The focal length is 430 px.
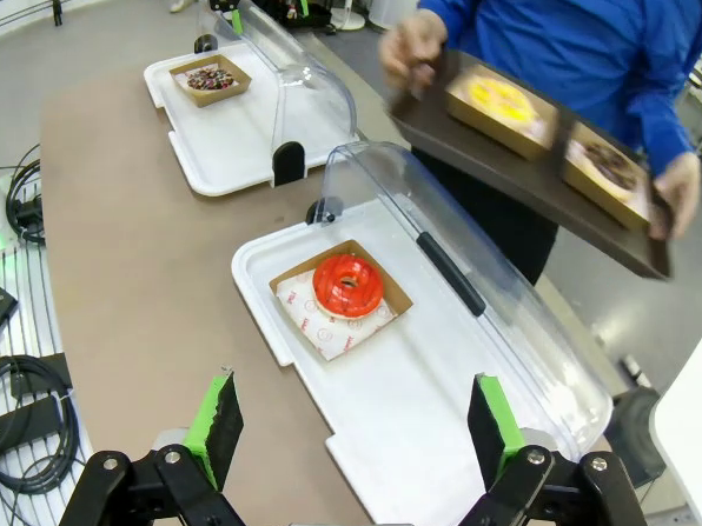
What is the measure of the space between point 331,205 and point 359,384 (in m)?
0.241

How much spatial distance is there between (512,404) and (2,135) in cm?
273.9

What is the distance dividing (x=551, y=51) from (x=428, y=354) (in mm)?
484

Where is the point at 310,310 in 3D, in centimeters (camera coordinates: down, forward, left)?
(6.0, 54.4, 5.2)

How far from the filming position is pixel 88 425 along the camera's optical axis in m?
0.412

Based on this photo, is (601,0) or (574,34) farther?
(574,34)

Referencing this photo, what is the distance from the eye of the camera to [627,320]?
1.841m

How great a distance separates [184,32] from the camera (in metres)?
2.638

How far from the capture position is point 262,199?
0.651 meters

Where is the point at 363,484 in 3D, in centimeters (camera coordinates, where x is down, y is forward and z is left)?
(23.7, 41.5, -1.4)

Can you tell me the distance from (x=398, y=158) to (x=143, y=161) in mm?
449

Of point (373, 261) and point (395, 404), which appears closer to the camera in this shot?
point (395, 404)

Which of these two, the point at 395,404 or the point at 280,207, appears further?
the point at 280,207

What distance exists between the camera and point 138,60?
2.356 meters

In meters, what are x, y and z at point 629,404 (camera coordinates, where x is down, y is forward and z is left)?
(0.453, 1.121, -0.902)

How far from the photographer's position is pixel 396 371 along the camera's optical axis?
51.8cm

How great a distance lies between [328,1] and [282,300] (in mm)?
3086

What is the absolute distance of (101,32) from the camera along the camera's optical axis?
257.9 cm

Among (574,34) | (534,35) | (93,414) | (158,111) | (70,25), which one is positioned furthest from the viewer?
(70,25)

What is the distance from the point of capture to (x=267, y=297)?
1.770ft

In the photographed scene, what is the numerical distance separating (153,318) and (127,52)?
9.039ft

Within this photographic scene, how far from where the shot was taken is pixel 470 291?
368 mm

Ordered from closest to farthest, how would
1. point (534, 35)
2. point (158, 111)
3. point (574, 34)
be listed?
1. point (574, 34)
2. point (534, 35)
3. point (158, 111)
